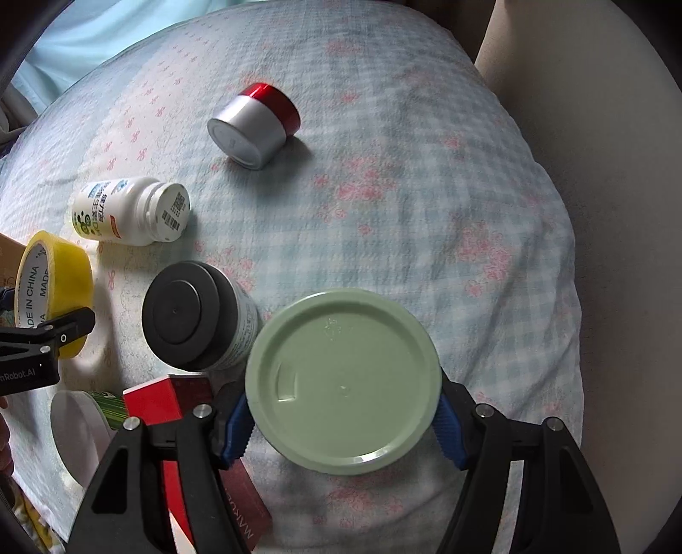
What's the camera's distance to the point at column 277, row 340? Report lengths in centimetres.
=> Its depth is about 8.8 centimetres.
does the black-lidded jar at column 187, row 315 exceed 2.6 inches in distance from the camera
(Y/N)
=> Y.
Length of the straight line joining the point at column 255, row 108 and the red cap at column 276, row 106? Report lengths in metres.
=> 0.014 metres or so.
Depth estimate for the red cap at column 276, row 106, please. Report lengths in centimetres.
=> Close to 12.9 centimetres.
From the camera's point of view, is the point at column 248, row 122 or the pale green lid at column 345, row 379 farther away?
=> The more distant is the point at column 248, row 122.
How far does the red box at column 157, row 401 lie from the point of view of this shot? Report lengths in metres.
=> Looks like 0.100 metres.
